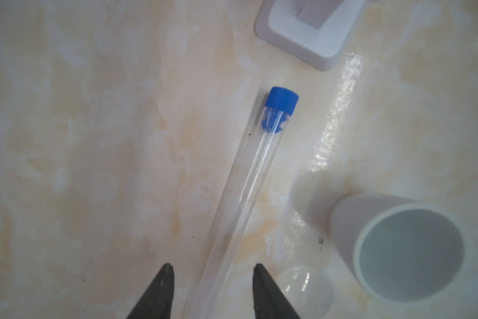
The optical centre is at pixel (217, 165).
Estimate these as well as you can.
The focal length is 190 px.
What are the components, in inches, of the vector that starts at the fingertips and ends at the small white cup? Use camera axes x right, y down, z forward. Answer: (3.8, -0.5, -0.1)
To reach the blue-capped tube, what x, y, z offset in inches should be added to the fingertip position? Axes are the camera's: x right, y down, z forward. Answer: (0.8, -1.3, 1.0)
